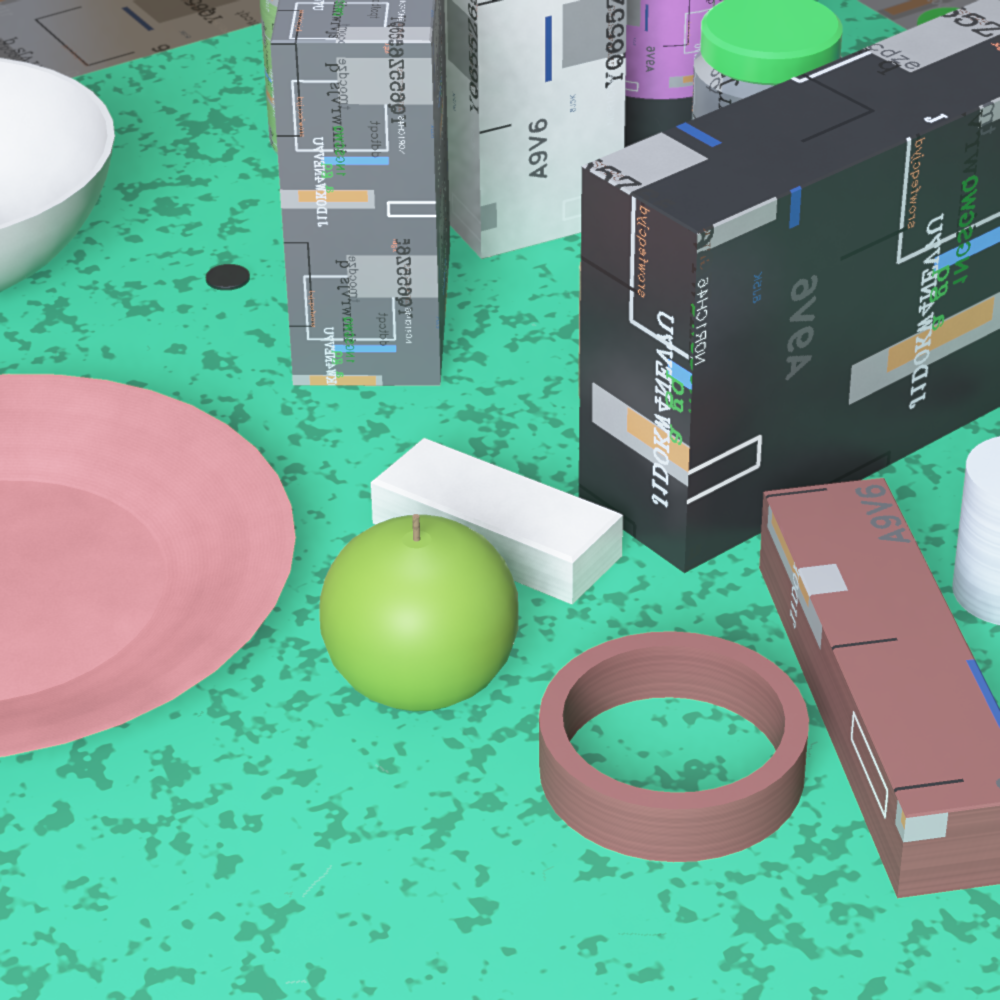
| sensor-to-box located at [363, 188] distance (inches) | 42.4 |
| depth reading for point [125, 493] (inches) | 41.9 |
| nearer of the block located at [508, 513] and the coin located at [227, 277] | block |
